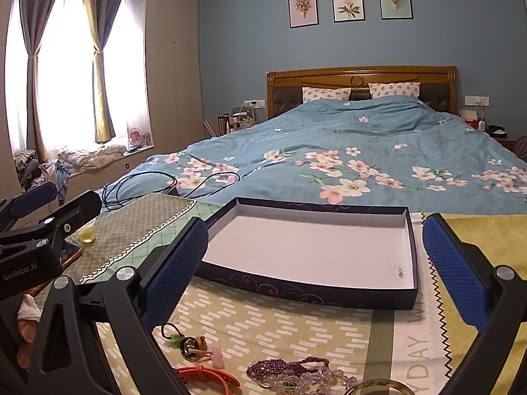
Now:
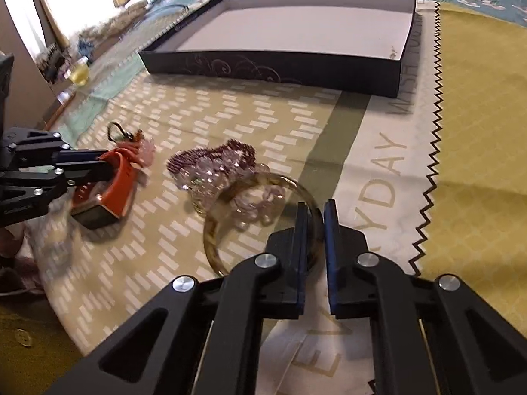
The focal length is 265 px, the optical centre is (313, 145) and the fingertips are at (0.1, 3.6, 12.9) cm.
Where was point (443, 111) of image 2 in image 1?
[444, 311]
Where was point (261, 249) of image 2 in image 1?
out of view
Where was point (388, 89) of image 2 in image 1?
[406, 305]
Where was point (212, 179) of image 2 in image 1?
[311, 385]
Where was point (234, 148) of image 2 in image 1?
[311, 361]
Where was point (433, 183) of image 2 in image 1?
[450, 358]
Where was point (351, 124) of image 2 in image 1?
[387, 334]
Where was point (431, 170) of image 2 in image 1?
[446, 351]
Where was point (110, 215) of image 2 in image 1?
out of view
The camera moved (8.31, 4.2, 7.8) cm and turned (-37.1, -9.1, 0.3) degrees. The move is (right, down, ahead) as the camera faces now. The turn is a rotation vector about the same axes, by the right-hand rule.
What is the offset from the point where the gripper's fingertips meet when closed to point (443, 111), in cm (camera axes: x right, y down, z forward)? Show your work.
In image 1: (444, 311)
Lens distortion: too large to triangulate
Depth ≈ 17.1 cm
Right of the camera ≈ 9.3 cm
Down from the camera ≈ -2.5 cm
From the fingertips = (right, down, depth) − fingertips = (9.3, -2.5, 17.1) − (0.1, 3.6, 12.9) = (9.2, -6.1, 4.2) cm
Between the fingers? no
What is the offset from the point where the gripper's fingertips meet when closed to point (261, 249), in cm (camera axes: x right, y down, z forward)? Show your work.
In image 1: out of view, so can't triangulate
Depth ≈ 12.7 cm
Right of the camera ≈ -2.7 cm
Down from the camera ≈ 5.3 cm
From the fingertips = (right, down, depth) − fingertips = (-2.7, 5.3, 12.7) − (0.1, 3.6, 12.9) = (-2.8, 1.7, -0.2) cm
Between the fingers? maybe
